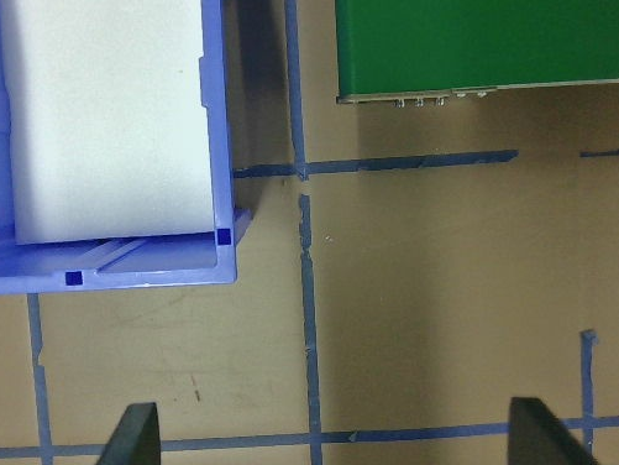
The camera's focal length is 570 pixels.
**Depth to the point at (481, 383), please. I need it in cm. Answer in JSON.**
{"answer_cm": 50.8}

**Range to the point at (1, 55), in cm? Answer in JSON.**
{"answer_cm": 42.8}

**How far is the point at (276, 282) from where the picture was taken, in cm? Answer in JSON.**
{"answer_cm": 49.3}

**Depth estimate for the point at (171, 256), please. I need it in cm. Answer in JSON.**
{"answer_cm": 39.1}

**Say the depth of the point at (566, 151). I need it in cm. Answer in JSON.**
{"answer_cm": 48.4}

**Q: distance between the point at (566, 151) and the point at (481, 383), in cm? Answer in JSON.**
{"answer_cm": 21.1}

